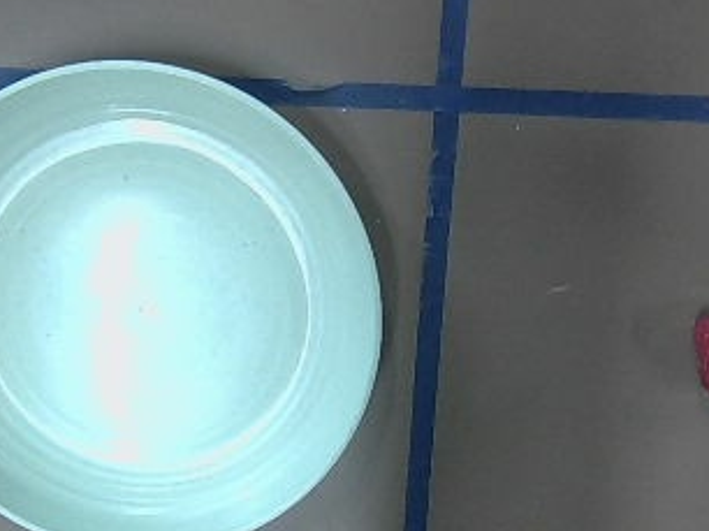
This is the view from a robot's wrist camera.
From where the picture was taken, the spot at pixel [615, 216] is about 44 cm away.
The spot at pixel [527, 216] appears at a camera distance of 44 cm.
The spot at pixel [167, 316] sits 43 cm from the camera.
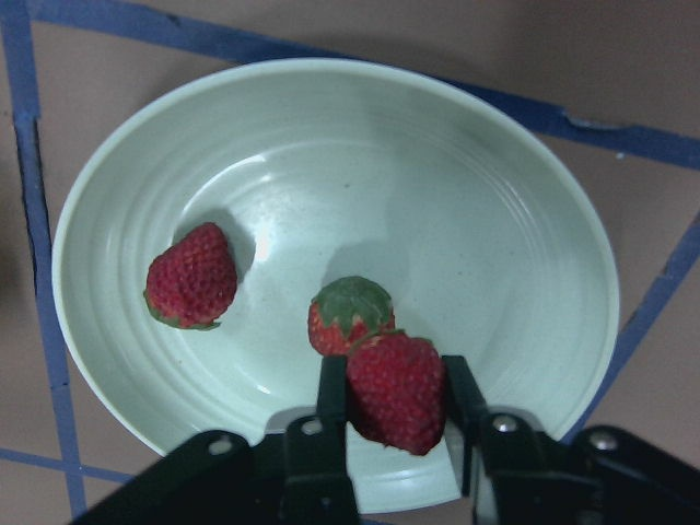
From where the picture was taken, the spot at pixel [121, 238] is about 18 cm away.
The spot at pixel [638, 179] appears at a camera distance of 17 cm.
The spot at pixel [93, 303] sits 19 cm from the camera.
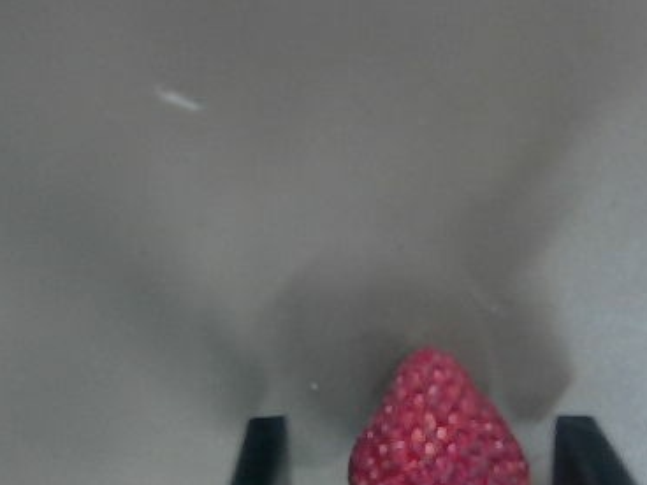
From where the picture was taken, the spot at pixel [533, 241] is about 13 cm away.
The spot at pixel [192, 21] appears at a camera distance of 11 cm.
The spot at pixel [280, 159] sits 12 cm from the camera.
